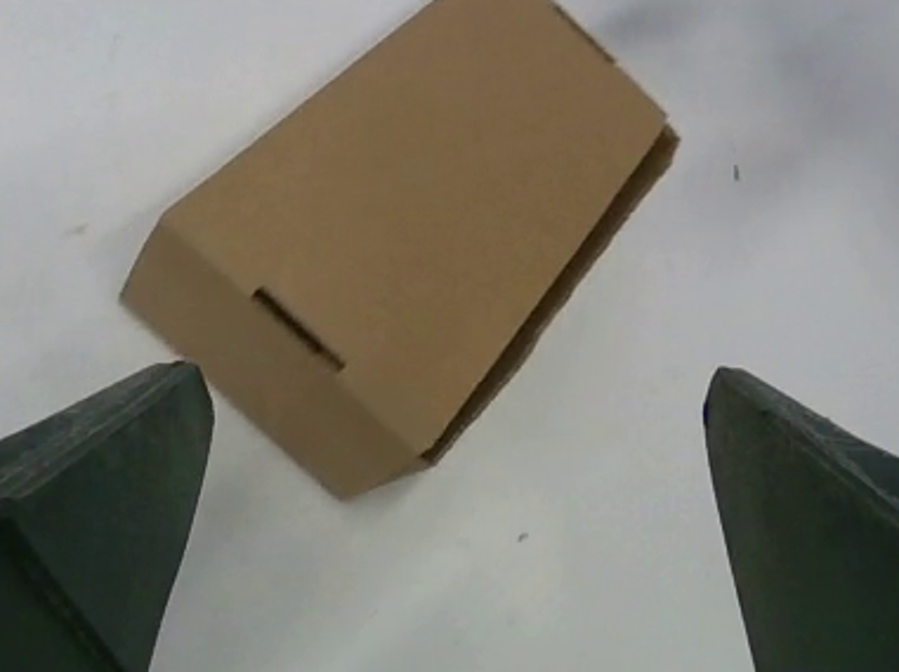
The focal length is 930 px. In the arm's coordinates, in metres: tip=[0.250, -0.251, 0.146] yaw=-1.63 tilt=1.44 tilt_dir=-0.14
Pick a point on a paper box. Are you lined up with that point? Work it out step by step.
Paper box: pixel (407, 227)
Spot straight below the gripper: (221, 553)
Offset right in the image ≈ 0.026 m
Offset up in the image ≈ 0.085 m
Image right, in the arm's axes = (cos(yaw), sin(yaw)) = (cos(-1.63), sin(-1.63)) = (-0.059, -0.998)
Image up, in the arm's axes = (-sin(yaw), cos(yaw)) = (0.998, -0.059)
Move = offset right × image right + offset up × image up = 0.026 × (-0.059, -0.998) + 0.085 × (0.998, -0.059) = (0.083, -0.031) m
New position = tip + move = (0.250, -0.251) + (0.083, -0.031) = (0.333, -0.282) m
Length of the move = √(0.083² + (-0.031)²) = 0.089 m
Lined up (within 0.02 m)? 0.089 ≥ 0.02, so no
